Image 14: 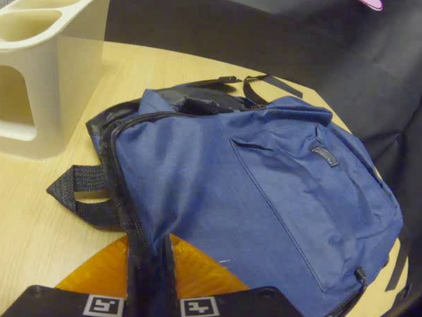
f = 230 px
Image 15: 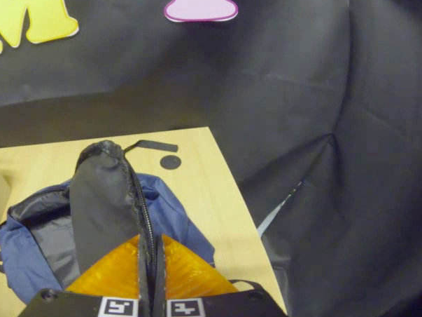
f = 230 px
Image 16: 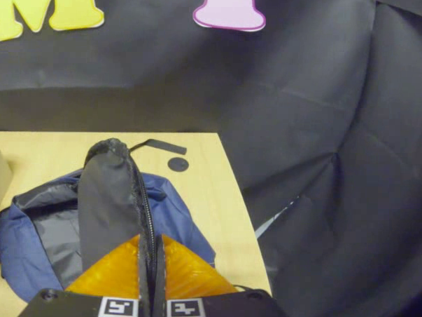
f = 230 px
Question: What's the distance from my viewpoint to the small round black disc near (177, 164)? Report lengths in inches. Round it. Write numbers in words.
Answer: twenty-four inches

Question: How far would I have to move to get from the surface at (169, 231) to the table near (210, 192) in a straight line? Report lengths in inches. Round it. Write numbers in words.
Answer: seven inches

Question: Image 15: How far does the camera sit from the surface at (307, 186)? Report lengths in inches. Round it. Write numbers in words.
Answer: thirty-two inches

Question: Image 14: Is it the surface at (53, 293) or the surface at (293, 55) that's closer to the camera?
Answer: the surface at (53, 293)

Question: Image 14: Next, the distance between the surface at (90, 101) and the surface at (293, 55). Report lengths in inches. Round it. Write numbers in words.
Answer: twenty-two inches

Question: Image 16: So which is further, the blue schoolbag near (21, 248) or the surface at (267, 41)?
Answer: the surface at (267, 41)

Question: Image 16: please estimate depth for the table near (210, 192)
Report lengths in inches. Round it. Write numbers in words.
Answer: twenty-one inches

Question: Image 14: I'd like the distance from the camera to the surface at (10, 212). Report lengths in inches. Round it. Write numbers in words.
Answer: six inches

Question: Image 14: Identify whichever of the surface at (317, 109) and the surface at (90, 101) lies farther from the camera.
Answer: the surface at (317, 109)

